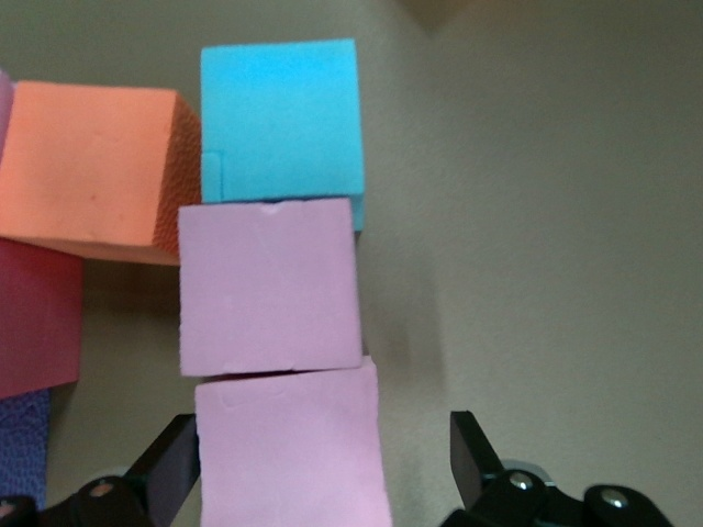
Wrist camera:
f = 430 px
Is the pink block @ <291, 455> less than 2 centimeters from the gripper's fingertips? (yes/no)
No.
